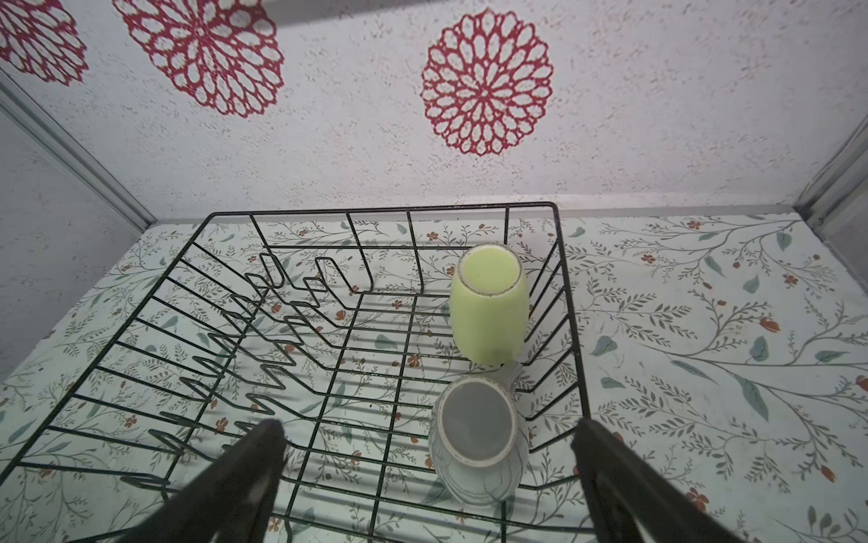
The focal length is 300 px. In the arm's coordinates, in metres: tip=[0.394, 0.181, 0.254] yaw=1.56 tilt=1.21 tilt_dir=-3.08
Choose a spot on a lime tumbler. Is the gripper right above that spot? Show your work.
Lime tumbler: pixel (489, 311)
Spot straight below the gripper: (471, 502)
Offset right in the image: about 0.031 m
Offset up in the image: about 0.120 m
Image right, in the arm's axes = (cos(yaw), sin(yaw)) = (cos(1.56), sin(1.56)) = (0.011, 1.000)
Image up, in the arm's axes = (-sin(yaw), cos(yaw)) = (-1.000, 0.011)
Move = offset right * image right + offset up * image up = 0.031 * (0.011, 1.000) + 0.120 * (-1.000, 0.011) = (-0.120, 0.032) m
Goal = tip + move = (0.394, 0.181) + (-0.120, 0.032) = (0.274, 0.213) m
Distance to move = sqrt((-0.120)^2 + 0.032^2) = 0.124 m
Lined up (within 0.02 m)? 0.124 >= 0.02, so no
